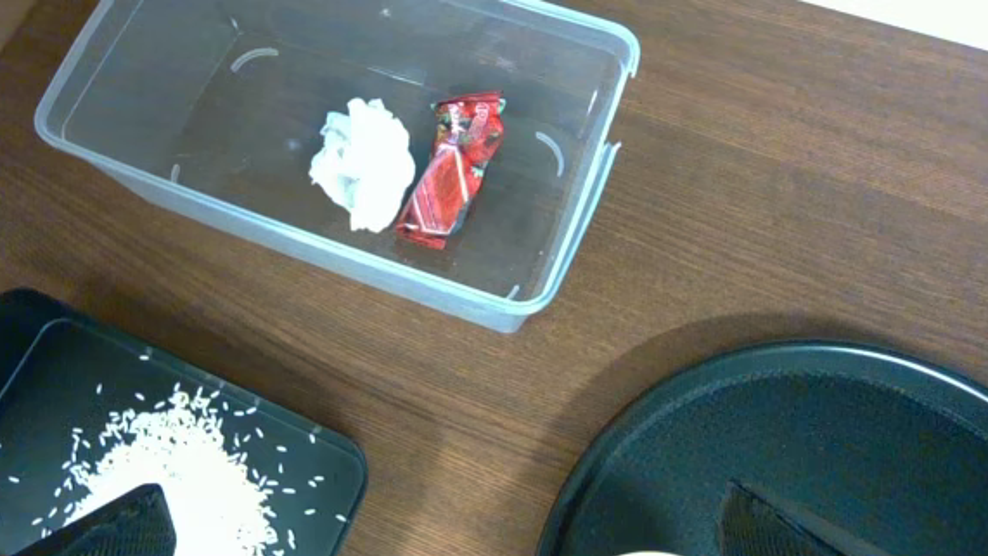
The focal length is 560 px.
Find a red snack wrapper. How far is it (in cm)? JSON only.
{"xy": [469, 113], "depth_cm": 39.5}
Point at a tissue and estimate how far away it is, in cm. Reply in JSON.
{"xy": [362, 167], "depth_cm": 37.4}
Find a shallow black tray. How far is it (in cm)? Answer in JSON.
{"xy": [841, 425], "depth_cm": 35.2}
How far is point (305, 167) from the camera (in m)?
0.418
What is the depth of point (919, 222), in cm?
39.3
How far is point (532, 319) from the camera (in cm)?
38.1
